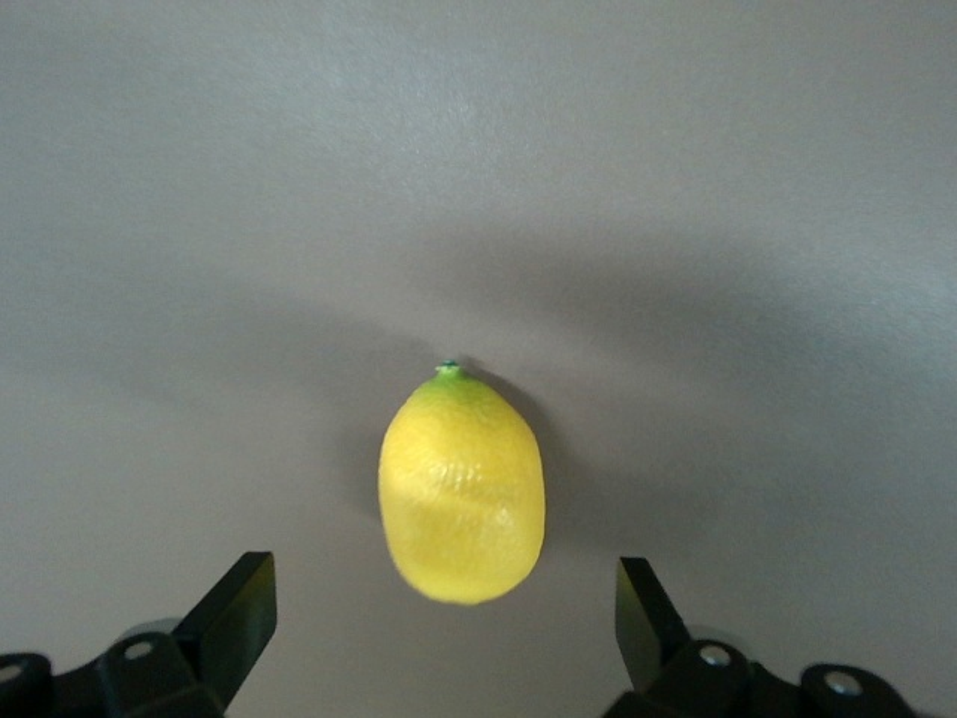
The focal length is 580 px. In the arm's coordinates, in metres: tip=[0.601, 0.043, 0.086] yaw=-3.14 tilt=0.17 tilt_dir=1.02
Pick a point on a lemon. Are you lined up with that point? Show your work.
Lemon: at (461, 485)
Spot straight below the gripper: (460, 529)
Offset right in the image ≈ 0.001 m
Offset up in the image ≈ 0.015 m
Image right, in the arm's axes = (cos(yaw), sin(yaw)) = (cos(-3.14), sin(-3.14)) = (-1.000, -0.002)
Image up, in the arm's axes = (-sin(yaw), cos(yaw)) = (0.002, -1.000)
Move = offset right × image right + offset up × image up = 0.001 × (-1.000, -0.002) + 0.015 × (0.002, -1.000) = (-0.001, -0.015) m
Target = tip + move = (0.601, 0.043) + (-0.001, -0.015) = (0.600, 0.028) m
Length of the move = √((-0.001)² + (-0.015)²) = 0.015 m
Lined up (within 0.02 m)? 0.015 < 0.02, so yes
